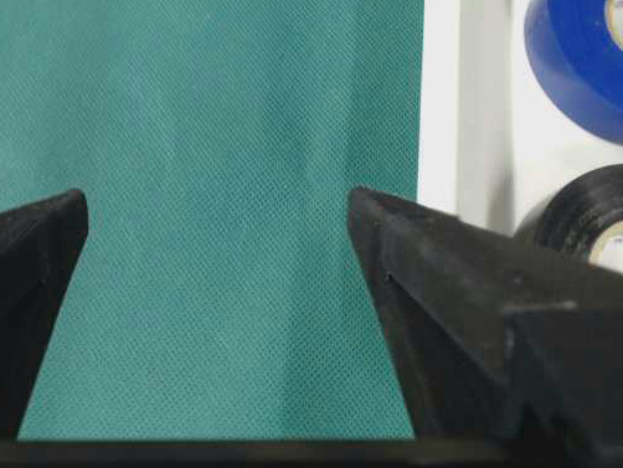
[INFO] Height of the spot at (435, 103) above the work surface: 4 cm
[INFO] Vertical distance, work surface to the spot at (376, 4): 0 cm
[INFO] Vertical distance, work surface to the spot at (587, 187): 2 cm
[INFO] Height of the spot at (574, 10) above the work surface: 2 cm
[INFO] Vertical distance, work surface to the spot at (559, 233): 2 cm
